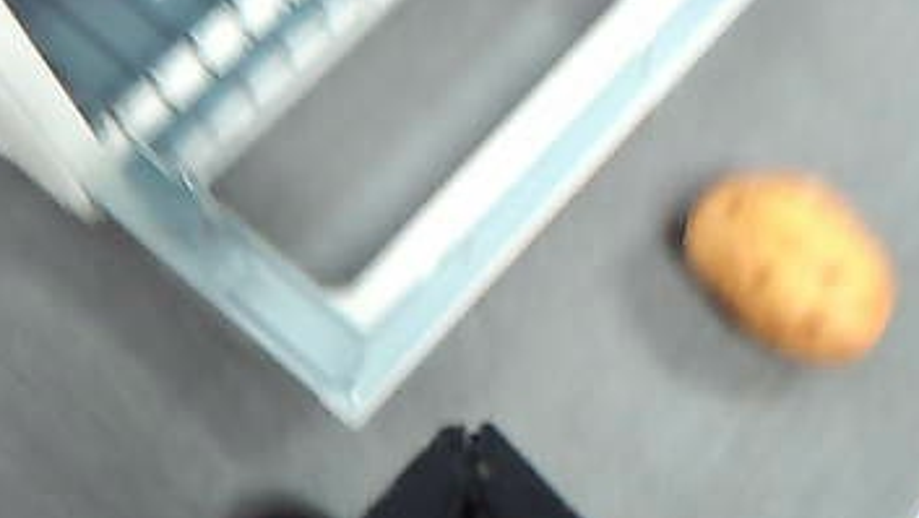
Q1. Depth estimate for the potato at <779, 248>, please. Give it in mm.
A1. 497 mm

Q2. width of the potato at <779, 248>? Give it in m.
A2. 0.094 m

